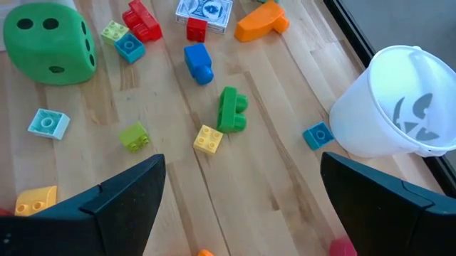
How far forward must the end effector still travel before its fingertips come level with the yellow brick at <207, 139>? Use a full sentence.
Ignoring sideways offset, the yellow brick at <207, 139> is ahead of the fingertips along the gripper's axis by 20.0 cm.
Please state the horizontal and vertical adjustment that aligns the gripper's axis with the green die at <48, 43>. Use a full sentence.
The alignment correction needed for the green die at <48, 43> in the end effector's frame is 22.6 cm left and 5.3 cm up.
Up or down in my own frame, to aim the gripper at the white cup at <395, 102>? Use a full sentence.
In the gripper's own frame, pointing straight at the white cup at <395, 102> requires the gripper to move down.
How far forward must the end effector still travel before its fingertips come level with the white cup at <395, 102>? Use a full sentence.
Ignoring sideways offset, the white cup at <395, 102> is ahead of the fingertips along the gripper's axis by 27.4 cm.
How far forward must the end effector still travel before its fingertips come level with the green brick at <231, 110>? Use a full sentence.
Ignoring sideways offset, the green brick at <231, 110> is ahead of the fingertips along the gripper's axis by 22.4 cm.
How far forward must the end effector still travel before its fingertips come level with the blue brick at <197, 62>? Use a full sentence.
Ignoring sideways offset, the blue brick at <197, 62> is ahead of the fingertips along the gripper's axis by 26.9 cm.
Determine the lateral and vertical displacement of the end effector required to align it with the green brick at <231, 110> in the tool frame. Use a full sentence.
The in-plane displacement from the gripper axis to the green brick at <231, 110> amounts to 0.7 cm left and 3.9 cm down.
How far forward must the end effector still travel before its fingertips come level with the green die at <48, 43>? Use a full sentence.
Ignoring sideways offset, the green die at <48, 43> is ahead of the fingertips along the gripper's axis by 19.9 cm.
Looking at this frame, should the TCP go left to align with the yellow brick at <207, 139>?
yes
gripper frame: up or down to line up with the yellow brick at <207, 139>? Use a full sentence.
For pointing at the yellow brick at <207, 139>, the required vertical shift in the tool frame is down.
